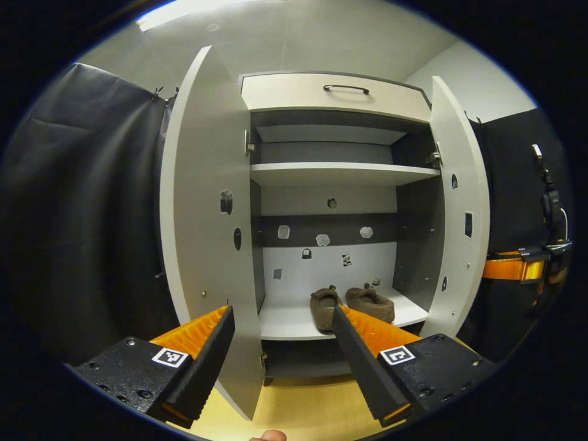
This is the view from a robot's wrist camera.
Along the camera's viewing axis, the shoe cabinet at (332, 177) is 52.2 centimeters out.
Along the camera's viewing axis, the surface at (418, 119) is 38.1 centimeters out.
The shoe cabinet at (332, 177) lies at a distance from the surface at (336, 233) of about 23.1 centimeters.
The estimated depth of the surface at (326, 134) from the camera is 57.8 centimeters.
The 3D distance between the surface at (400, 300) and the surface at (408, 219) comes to 30.3 centimeters.
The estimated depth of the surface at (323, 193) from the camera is 66.1 centimeters.
